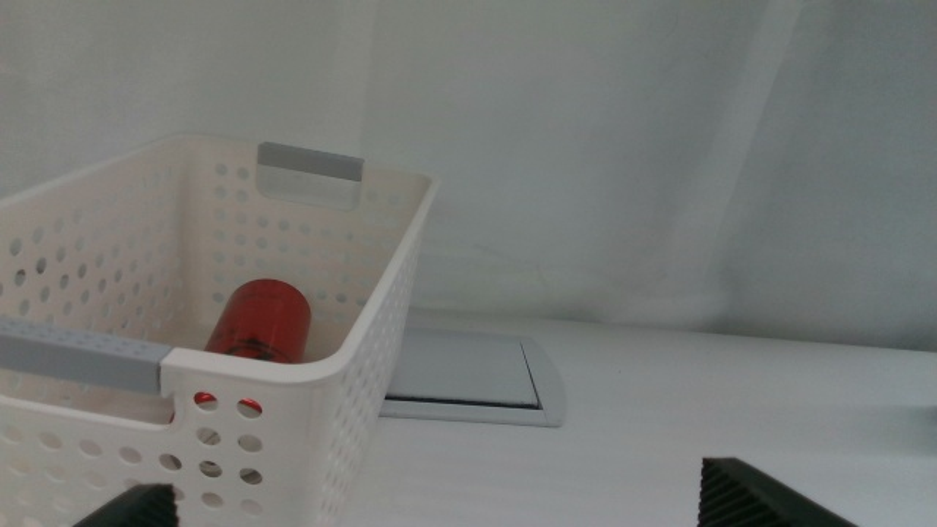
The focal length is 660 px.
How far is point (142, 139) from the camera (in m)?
0.496
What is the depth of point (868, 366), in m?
0.544
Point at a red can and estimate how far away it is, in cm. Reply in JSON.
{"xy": [261, 328], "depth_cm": 39.2}
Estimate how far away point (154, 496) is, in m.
0.099
